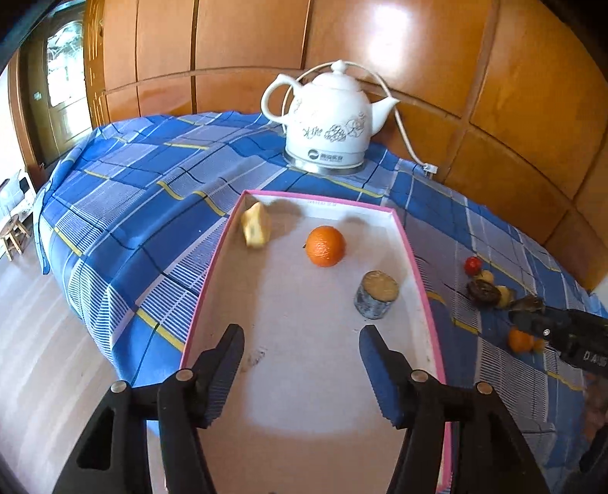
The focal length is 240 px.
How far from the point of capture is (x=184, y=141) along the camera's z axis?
455 millimetres

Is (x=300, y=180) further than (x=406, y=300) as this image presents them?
Yes

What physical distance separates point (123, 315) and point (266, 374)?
0.467ft

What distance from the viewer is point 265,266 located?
22.8 cm

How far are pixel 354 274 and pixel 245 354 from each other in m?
0.130

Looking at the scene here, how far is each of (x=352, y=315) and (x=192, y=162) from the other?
0.336 m

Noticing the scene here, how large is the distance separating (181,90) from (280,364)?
858 mm

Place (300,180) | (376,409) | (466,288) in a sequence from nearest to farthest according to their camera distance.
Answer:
(376,409) → (466,288) → (300,180)

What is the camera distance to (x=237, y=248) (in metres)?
0.231

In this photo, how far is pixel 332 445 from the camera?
4.74 inches

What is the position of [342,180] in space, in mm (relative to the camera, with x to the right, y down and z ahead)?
(62, -108, 368)

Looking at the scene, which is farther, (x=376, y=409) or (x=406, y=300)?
(x=406, y=300)

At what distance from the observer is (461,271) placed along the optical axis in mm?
268

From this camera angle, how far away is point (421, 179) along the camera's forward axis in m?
0.439

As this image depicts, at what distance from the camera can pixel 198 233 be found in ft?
0.830

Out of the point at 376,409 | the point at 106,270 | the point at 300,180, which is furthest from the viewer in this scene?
the point at 300,180

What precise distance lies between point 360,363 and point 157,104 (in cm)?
101.7

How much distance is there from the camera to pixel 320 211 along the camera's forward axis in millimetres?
286

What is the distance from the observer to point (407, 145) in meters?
0.397

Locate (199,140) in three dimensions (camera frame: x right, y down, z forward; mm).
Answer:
(-232, -243, 456)

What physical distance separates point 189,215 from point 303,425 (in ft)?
0.799

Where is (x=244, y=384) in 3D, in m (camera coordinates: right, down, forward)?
(-0.043, 0.099, 0.147)

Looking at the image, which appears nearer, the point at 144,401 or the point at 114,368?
the point at 144,401
